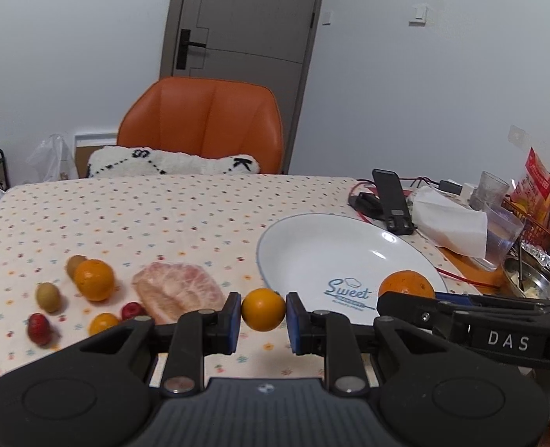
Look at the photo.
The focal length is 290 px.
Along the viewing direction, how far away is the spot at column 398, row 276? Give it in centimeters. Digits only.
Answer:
18.8
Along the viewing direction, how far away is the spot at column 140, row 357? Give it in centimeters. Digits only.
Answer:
7.3
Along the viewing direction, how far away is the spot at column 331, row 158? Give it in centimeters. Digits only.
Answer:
153.2
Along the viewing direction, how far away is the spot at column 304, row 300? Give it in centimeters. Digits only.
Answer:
27.1
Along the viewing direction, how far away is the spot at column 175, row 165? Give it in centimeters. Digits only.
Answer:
70.8
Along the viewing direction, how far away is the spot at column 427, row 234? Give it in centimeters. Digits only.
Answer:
44.5
